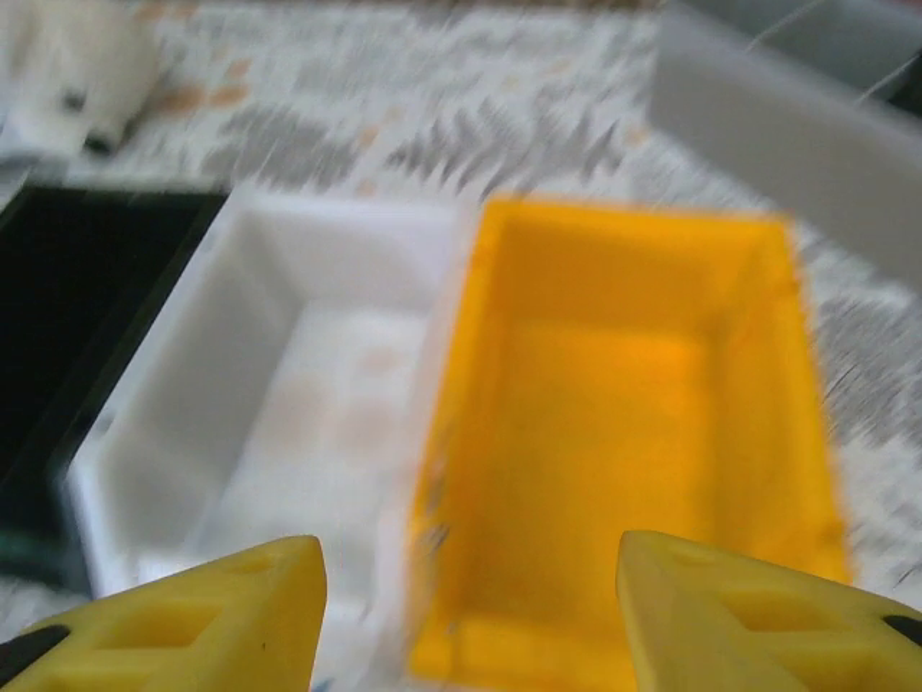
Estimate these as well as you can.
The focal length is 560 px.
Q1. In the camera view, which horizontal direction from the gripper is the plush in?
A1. left

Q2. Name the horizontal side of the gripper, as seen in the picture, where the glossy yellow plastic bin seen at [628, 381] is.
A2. right

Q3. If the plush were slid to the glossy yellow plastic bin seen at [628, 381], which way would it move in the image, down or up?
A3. down

